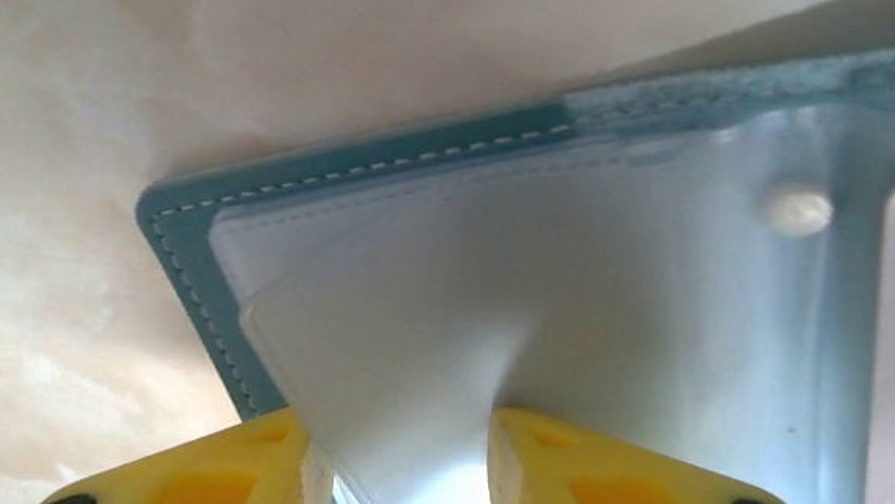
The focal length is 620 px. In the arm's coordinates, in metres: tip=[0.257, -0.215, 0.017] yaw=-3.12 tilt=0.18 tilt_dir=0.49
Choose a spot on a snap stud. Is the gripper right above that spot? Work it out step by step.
Snap stud: pixel (799, 208)
Where the gripper would land: (411, 435)
Gap right in the picture ~ 0.042 m
Gap up in the picture ~ 0.044 m
Picture right, in the arm's axes = (cos(yaw), sin(yaw)) = (cos(-3.12), sin(-3.12)) = (-1.000, -0.022)
Picture up, in the arm's axes = (-sin(yaw), cos(yaw)) = (0.022, -1.000)
Move = gap right * picture right + gap up * picture up = 0.042 * (-1.000, -0.022) + 0.044 * (0.022, -1.000) = (-0.041, -0.045) m
Target = tip + move = (0.257, -0.215) + (-0.041, -0.045) = (0.216, -0.260) m
Distance to move = sqrt((-0.041)**2 + (-0.045)**2) = 0.061 m
Lined up (within 0.02 m)? 0.061 >= 0.02, so no
